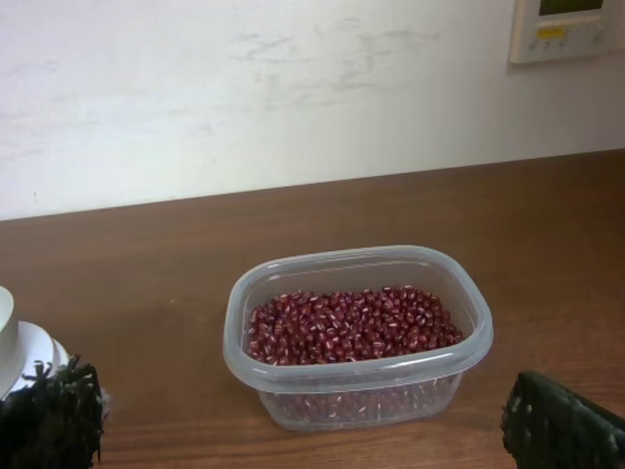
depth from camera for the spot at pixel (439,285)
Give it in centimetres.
It's about 30.3 cm away.
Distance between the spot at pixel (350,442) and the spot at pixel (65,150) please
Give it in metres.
0.536 m
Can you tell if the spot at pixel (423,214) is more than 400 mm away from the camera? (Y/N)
Y
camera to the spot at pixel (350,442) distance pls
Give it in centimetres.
26.5 cm from the camera.
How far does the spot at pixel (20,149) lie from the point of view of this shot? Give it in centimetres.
Roughly 56.8 cm from the viewpoint.
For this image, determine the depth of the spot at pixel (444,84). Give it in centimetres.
Looks like 56.7 cm.
